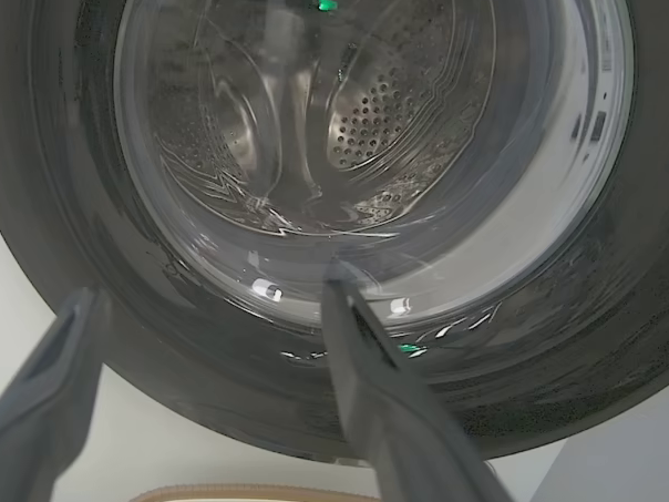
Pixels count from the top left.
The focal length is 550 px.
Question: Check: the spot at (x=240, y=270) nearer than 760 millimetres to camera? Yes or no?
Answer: yes

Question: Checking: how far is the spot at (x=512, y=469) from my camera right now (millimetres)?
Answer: ~573 millimetres

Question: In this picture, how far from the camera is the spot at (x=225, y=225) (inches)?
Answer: ~16.0 inches

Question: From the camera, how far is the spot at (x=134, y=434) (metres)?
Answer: ~0.472 metres

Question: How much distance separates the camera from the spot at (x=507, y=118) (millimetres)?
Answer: ~409 millimetres

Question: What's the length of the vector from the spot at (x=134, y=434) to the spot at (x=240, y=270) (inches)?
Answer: ~7.4 inches

